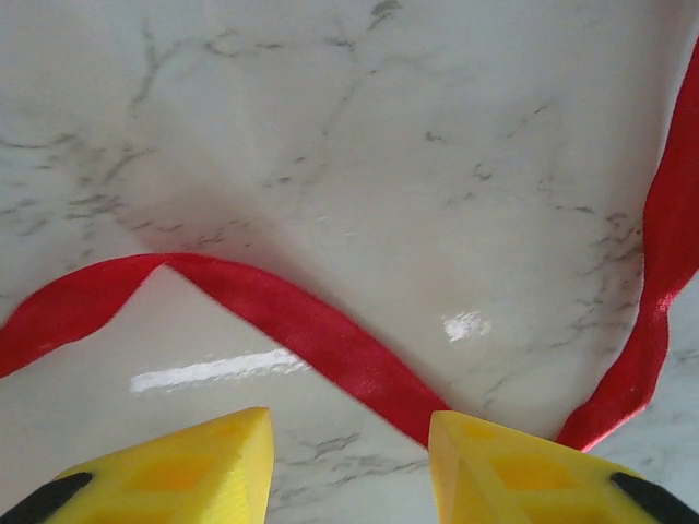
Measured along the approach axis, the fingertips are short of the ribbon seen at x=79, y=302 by 1.0 inches.
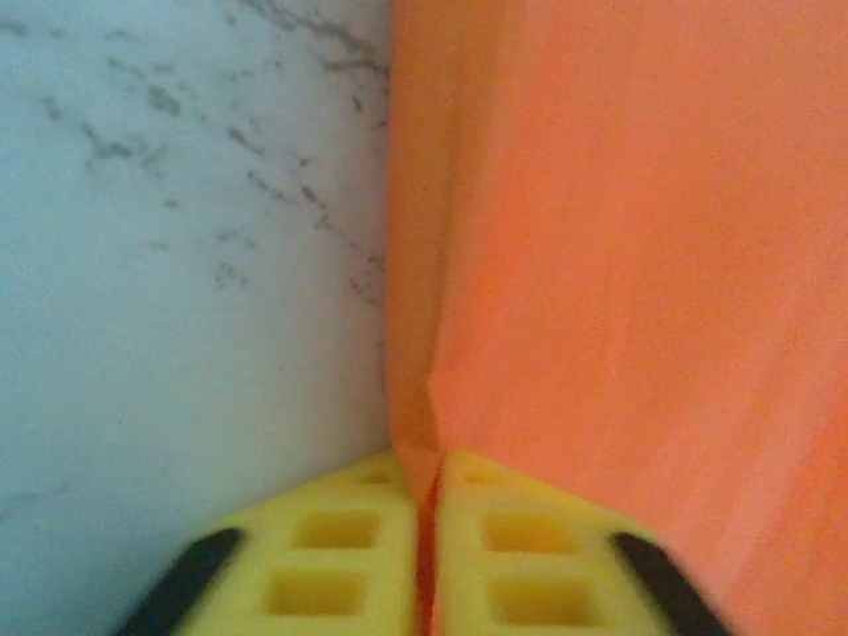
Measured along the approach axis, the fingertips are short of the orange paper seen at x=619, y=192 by 1.1 inches.
